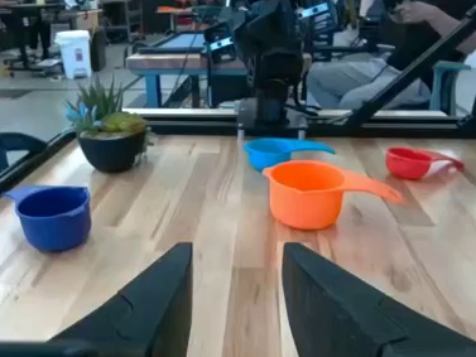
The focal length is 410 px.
> If the goal is to get the blue cup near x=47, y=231 farther from the photo's vertical midline, should I tap its left or right side?
right
> To separate the handle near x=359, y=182 from the blue cup by inserting the gripper between them, on which side of the handle does it enter in the image, left or right?
left
> Were the photo reflected across its horizontal midline, where would the handle end up, left or right?
right
